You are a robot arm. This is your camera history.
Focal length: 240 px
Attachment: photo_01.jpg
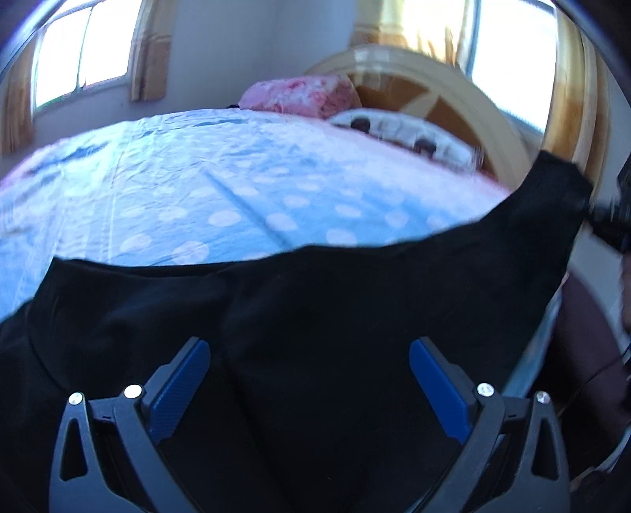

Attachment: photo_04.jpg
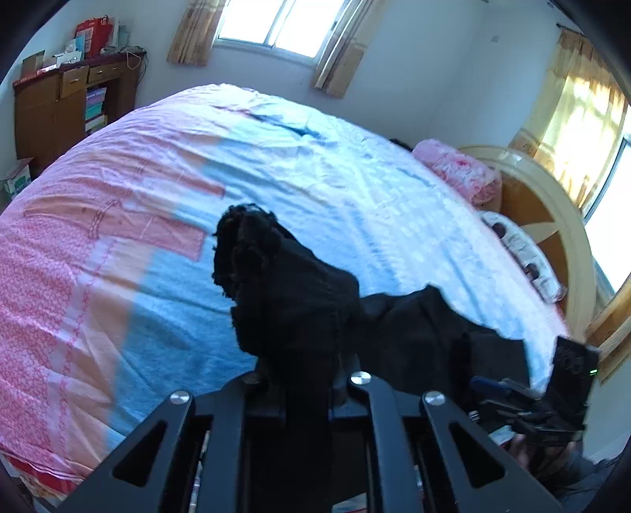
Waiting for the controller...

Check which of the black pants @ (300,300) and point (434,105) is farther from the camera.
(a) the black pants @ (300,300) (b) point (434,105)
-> b
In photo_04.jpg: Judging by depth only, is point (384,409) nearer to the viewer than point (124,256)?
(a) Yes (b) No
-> a
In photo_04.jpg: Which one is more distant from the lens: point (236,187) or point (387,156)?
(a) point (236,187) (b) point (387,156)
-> b
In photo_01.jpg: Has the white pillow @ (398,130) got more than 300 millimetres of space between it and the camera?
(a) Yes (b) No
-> a
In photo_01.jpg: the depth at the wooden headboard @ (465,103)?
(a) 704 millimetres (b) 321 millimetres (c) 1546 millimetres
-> a
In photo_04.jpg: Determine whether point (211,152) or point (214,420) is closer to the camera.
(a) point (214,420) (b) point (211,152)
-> a
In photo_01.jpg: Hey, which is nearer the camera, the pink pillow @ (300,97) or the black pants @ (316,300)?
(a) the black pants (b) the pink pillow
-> a
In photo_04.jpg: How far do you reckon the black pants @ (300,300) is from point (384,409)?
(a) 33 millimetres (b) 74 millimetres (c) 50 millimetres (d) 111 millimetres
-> c
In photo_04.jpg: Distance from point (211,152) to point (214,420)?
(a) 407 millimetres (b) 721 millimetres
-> a
